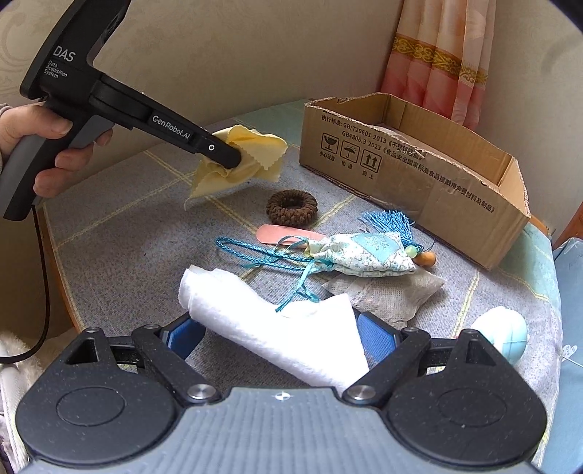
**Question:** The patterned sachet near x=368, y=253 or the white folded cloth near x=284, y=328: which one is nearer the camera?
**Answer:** the white folded cloth

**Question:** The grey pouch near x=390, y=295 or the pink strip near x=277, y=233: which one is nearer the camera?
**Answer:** the grey pouch

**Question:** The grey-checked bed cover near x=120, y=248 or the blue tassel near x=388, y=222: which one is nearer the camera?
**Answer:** the grey-checked bed cover

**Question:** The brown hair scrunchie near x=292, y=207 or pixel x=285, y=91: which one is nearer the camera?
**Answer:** the brown hair scrunchie near x=292, y=207

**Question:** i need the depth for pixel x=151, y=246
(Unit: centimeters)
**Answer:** Depth: 20 centimeters.

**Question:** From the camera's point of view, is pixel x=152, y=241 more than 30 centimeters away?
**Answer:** No

